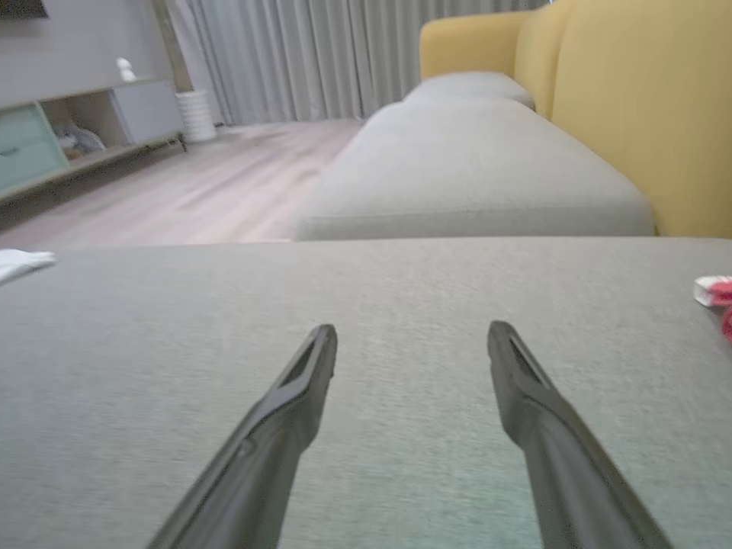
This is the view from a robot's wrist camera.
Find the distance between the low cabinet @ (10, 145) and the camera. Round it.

I'd estimate 185 centimeters.

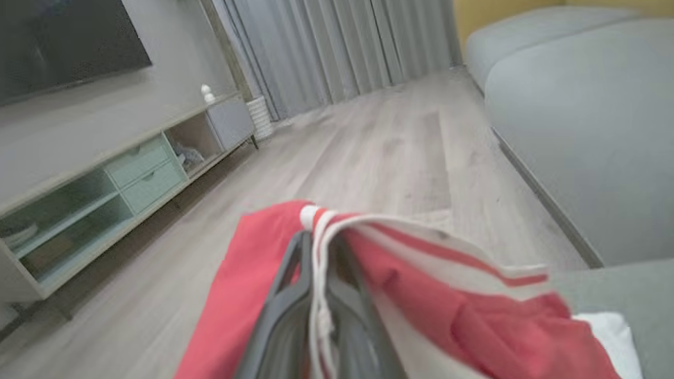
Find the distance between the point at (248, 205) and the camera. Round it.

I'd estimate 178 centimeters.

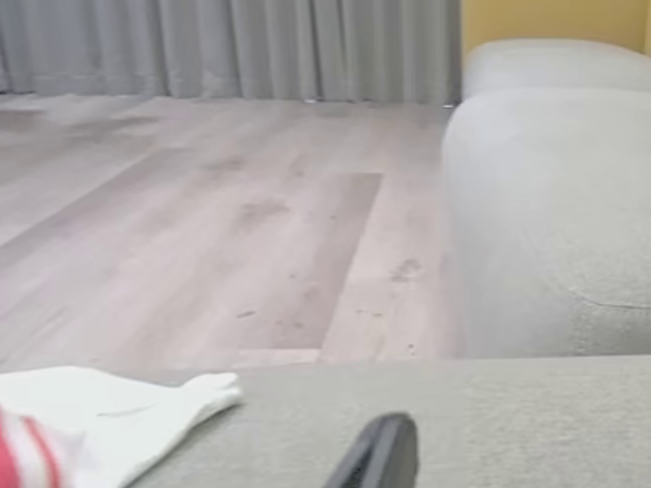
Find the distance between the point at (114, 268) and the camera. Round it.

I'd estimate 172 centimeters.

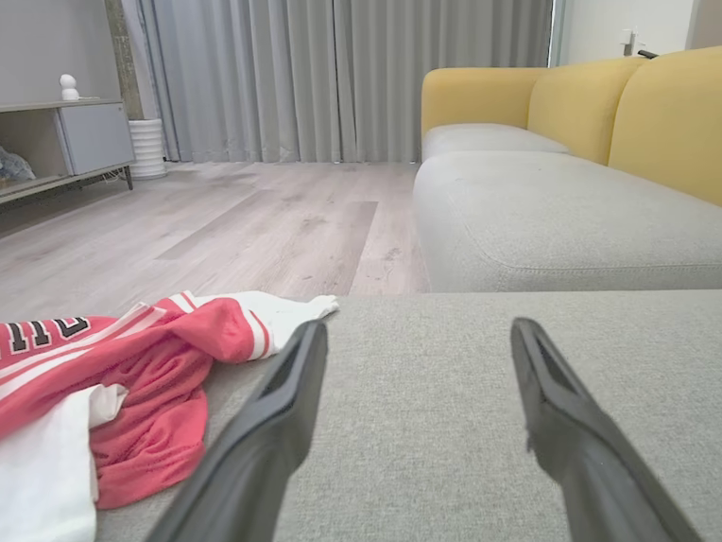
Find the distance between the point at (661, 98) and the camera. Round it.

I'd estimate 122 centimeters.

